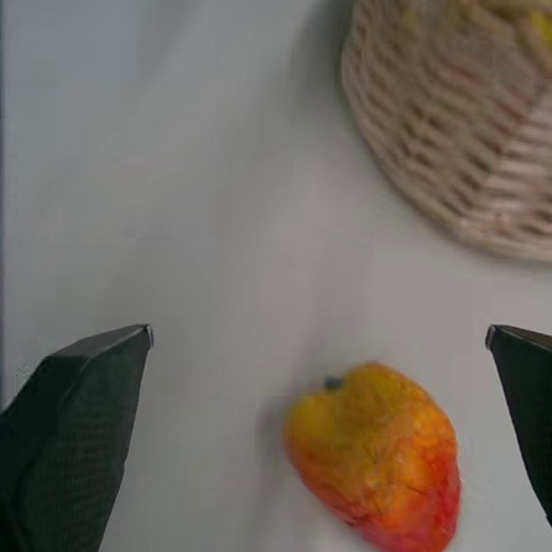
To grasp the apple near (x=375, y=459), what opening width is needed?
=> Roughly 2.4 inches.
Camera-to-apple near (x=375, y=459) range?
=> Its depth is about 5.5 inches.
